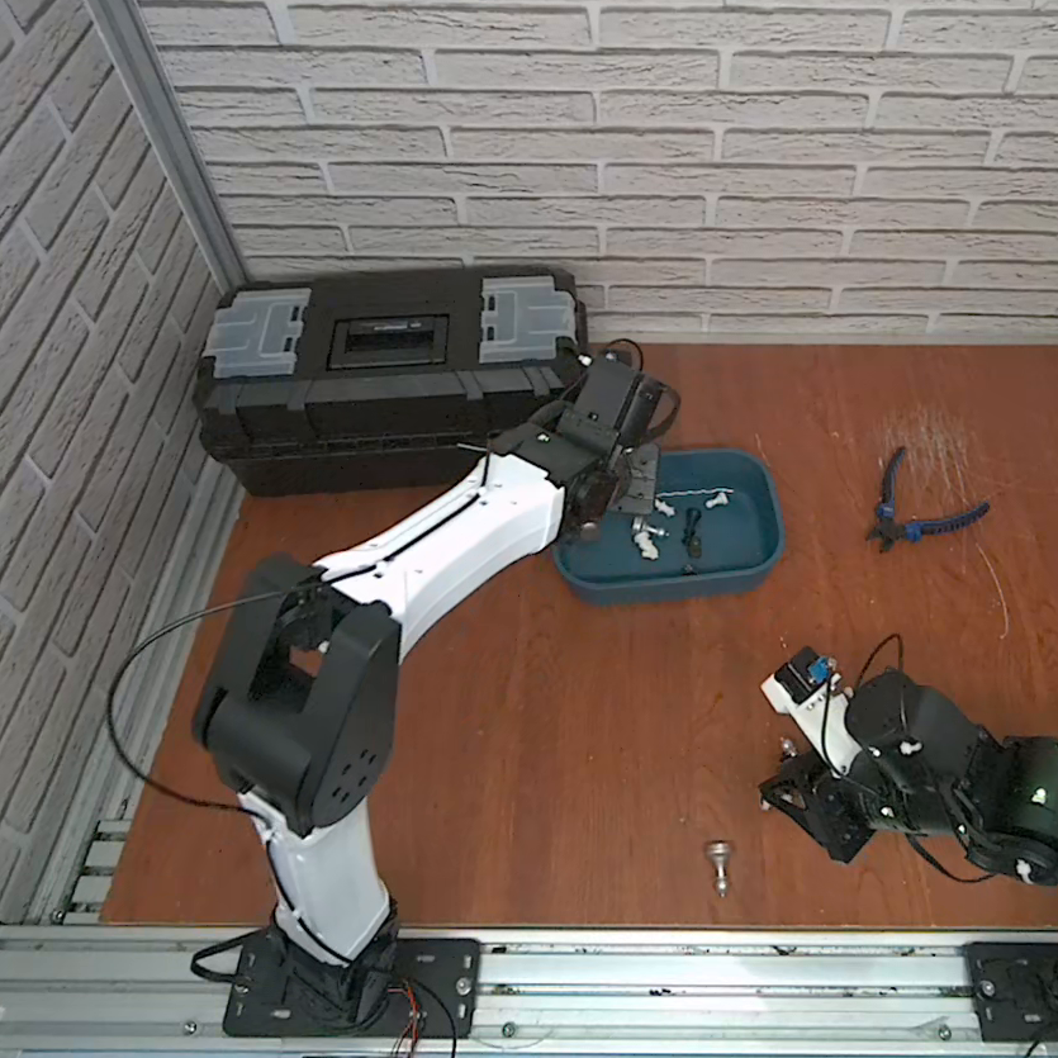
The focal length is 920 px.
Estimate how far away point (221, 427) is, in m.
0.956
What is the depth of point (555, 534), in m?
0.650
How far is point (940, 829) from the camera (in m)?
0.633
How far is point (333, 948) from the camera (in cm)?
61.7
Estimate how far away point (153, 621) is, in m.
1.018
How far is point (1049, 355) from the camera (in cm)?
122.2
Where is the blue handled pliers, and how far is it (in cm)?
(887, 530), 103.2 cm
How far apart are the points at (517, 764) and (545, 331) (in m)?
0.441
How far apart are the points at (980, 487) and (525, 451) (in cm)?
64.6
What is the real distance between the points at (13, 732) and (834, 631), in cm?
76.5
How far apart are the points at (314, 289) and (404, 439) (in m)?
0.209
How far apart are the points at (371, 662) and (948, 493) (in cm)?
78.4
